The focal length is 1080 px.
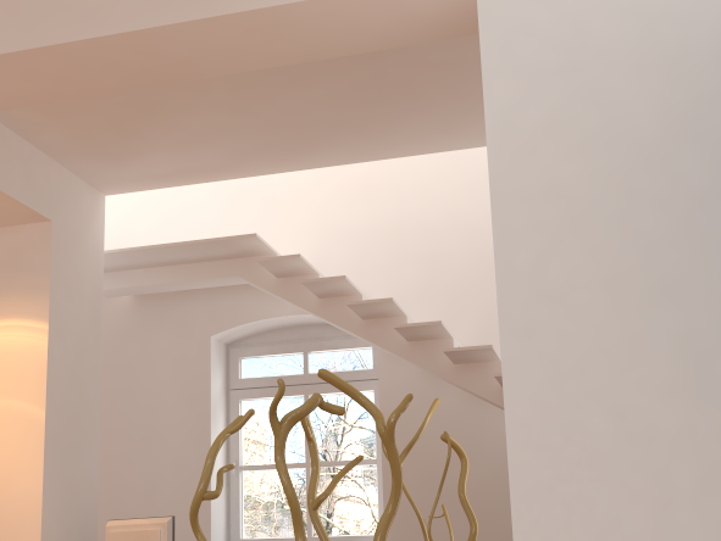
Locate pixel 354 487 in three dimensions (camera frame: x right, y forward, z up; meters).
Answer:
(-0.06, 9.80, -1.98)

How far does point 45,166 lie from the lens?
21.7 feet

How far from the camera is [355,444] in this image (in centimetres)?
990

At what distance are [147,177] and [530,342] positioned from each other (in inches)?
241

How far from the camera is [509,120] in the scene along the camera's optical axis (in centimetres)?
126

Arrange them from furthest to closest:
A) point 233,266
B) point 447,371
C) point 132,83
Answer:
point 233,266
point 447,371
point 132,83

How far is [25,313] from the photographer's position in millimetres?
6489

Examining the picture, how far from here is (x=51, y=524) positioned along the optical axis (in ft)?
20.4

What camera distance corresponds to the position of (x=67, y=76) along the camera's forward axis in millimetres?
4733

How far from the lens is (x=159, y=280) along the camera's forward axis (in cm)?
772

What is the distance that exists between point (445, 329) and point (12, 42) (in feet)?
11.0

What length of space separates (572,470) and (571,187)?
0.31 m

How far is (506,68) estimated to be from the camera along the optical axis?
4.20 feet

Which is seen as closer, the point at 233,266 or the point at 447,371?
the point at 447,371

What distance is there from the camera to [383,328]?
7.23m

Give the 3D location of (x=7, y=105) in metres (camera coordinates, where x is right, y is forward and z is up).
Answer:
(-1.65, 4.99, 0.77)

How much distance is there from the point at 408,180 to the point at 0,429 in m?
3.51

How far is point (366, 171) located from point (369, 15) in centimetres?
395

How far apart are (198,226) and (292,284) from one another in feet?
4.57

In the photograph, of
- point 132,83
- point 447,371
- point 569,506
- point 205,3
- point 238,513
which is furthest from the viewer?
point 238,513

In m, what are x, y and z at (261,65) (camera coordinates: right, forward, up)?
(-0.43, 4.72, 0.89)

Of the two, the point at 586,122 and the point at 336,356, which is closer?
the point at 586,122
